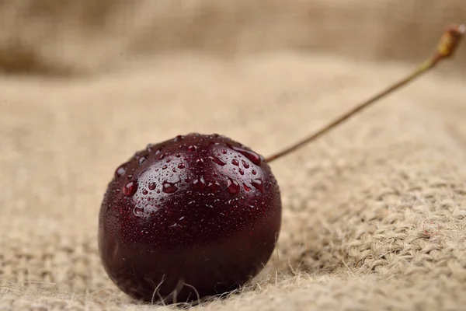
Input: i need the depth for the ripe cherry fruit located at (201,211)
Use millimetres.
Output: 100
Input: Find the distance between the cherry stem and the camera. Use millimetres.
Output: 124
Input: depth of the spot at pixel (49,160)
Use millimetres.
Output: 162
Input: Depth-wise, how much farther is the spot at pixel (363,166) than the spot at pixel (186,196)? Use millimetres.
Output: 37
Input: What's the distance from my viewpoint to the spot at pixel (394,246)? Use millimetres.
Output: 106
